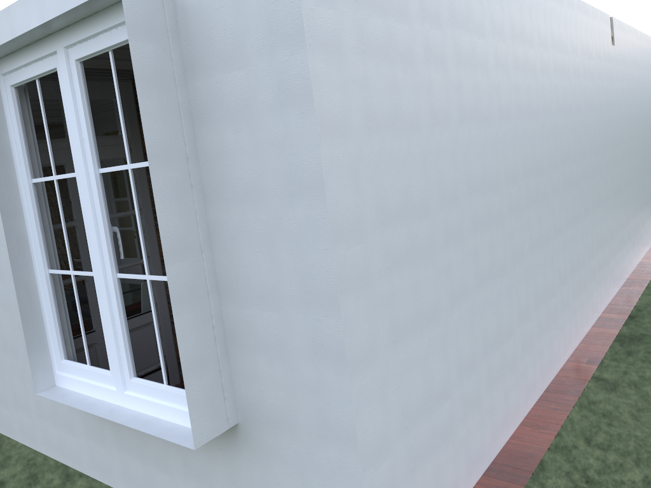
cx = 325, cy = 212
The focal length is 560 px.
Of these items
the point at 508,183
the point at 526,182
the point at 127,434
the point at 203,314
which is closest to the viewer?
the point at 203,314

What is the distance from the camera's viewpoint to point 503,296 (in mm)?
3504

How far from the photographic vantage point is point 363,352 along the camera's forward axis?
2.29 meters

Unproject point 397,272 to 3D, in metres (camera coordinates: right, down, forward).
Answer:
(0.32, 0.27, 2.52)

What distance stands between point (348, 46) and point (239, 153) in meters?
0.63

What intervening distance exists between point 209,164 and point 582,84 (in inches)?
161

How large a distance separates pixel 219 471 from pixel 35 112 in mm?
6277

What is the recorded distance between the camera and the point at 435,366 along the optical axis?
277 centimetres

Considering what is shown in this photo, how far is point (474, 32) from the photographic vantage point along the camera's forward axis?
3.29 metres

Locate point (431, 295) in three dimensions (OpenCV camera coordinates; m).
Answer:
(0.52, 0.41, 2.76)

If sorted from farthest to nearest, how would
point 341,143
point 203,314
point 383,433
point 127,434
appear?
1. point 127,434
2. point 203,314
3. point 383,433
4. point 341,143

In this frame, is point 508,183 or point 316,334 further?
point 508,183

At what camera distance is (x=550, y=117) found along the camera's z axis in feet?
14.5

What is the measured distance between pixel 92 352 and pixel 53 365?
105 centimetres

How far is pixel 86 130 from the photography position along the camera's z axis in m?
2.84

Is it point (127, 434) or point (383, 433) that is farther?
point (127, 434)

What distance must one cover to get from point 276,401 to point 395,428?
530mm

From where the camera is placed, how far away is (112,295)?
2.95 m

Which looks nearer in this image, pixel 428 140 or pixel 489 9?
pixel 428 140

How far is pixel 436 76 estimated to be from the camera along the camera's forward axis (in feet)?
9.46

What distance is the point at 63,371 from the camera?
11.3 feet

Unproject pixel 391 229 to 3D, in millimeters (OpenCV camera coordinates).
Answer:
(291, 73, 2488)

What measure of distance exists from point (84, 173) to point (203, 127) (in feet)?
2.69
